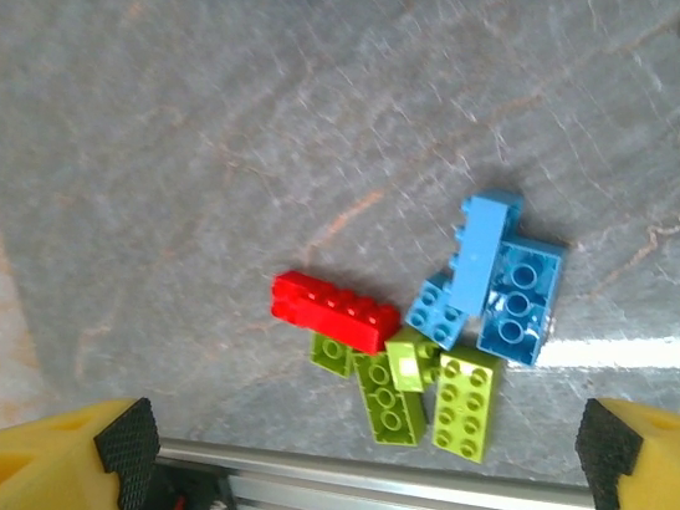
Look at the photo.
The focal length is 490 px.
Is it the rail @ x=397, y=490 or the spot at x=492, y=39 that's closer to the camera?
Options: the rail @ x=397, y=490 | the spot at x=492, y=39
the spot at x=492, y=39
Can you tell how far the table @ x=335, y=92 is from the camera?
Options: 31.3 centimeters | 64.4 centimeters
31.3 centimeters
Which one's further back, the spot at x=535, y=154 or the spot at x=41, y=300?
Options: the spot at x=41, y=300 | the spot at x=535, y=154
the spot at x=41, y=300
